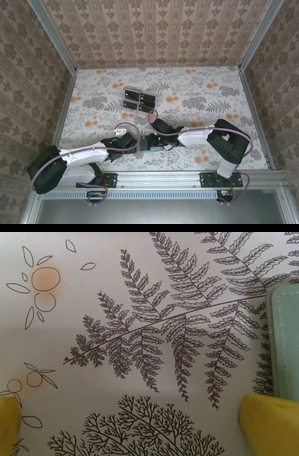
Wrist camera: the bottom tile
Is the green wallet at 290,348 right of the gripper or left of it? My answer: right.
